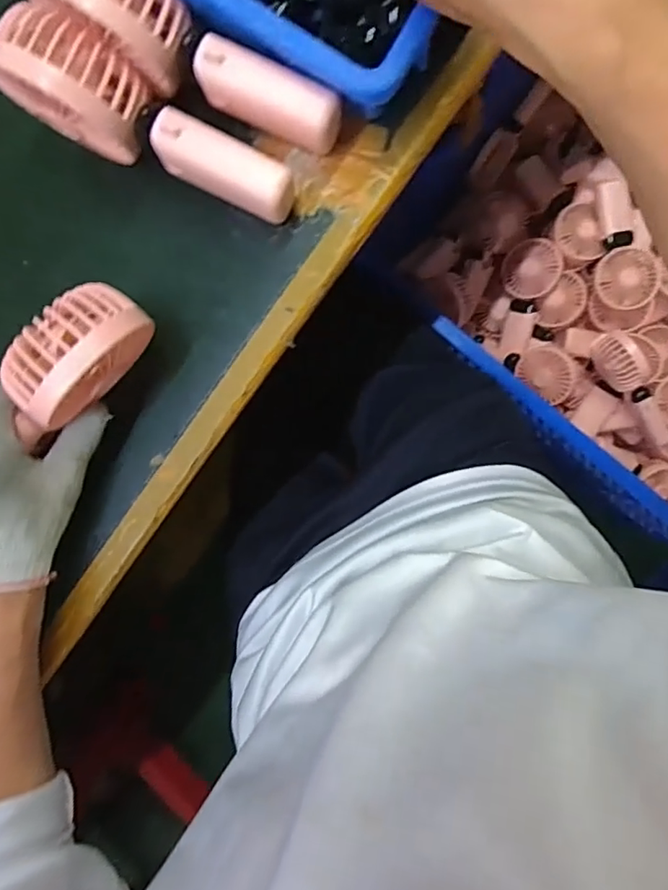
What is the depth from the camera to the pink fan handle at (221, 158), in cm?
33.8
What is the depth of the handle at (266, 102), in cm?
32.4
